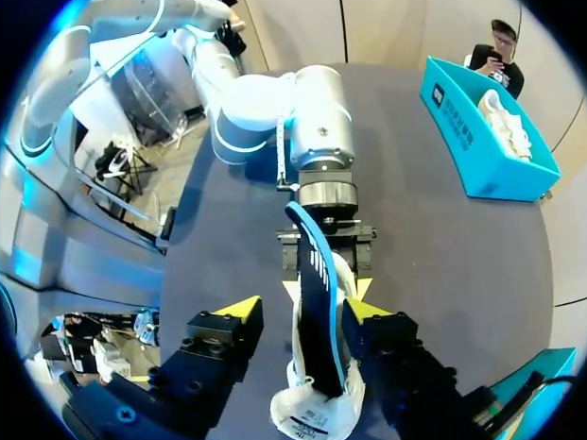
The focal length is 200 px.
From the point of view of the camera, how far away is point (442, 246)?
0.27 m

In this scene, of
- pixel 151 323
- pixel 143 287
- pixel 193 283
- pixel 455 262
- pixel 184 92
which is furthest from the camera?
pixel 184 92

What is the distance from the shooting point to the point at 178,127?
1884 mm

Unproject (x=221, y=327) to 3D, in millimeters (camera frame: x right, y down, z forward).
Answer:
(-34, 49, 78)

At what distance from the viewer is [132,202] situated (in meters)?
1.72

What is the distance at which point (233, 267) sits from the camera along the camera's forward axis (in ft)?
1.09

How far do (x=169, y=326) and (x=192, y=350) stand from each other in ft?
1.21

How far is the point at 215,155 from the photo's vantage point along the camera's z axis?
0.46 m

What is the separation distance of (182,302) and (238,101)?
1.209ft

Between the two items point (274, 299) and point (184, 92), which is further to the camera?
point (184, 92)

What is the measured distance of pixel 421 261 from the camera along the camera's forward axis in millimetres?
269

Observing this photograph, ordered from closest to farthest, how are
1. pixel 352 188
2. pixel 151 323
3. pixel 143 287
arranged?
pixel 352 188 < pixel 143 287 < pixel 151 323

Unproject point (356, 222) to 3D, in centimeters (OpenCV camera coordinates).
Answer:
(8.3, 0.3, 25.3)

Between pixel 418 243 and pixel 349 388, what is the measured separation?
0.807 ft

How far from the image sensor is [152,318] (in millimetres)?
746

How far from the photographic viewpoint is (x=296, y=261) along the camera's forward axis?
260 millimetres

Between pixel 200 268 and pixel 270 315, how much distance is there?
0.17 m

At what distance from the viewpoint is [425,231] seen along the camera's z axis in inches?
11.22

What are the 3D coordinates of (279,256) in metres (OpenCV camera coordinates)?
(-0.024, 0.060, 0.325)

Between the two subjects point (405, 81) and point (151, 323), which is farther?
point (151, 323)

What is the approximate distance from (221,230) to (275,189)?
0.13 meters

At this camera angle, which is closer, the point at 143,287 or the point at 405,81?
the point at 405,81

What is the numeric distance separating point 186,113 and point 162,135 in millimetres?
425
